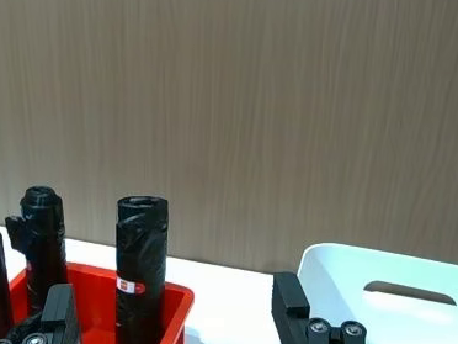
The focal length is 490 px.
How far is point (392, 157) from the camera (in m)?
0.53
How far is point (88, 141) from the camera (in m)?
0.64
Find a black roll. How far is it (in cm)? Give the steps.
Position in the image: (142, 227)
Opposite edges: (117, 285), (163, 285)
Span in the image = 163 - 117 = 46 px
True span ≈ 4.1 cm
Distance = focal length · true span / span in the image = 490 · 4.1 / 46 = 43.7 cm
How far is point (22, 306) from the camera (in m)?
0.48
